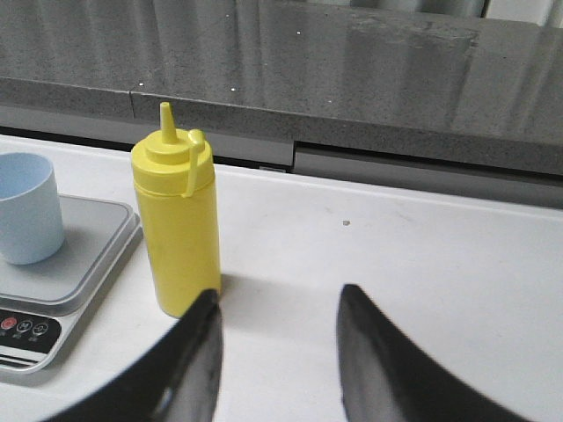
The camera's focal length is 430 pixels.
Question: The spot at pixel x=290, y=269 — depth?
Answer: 46.1 centimeters

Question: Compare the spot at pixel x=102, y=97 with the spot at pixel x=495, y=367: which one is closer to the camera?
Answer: the spot at pixel x=495, y=367

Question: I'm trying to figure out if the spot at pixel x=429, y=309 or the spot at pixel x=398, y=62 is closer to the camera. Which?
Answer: the spot at pixel x=429, y=309

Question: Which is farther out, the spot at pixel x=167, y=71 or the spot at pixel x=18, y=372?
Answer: the spot at pixel x=167, y=71

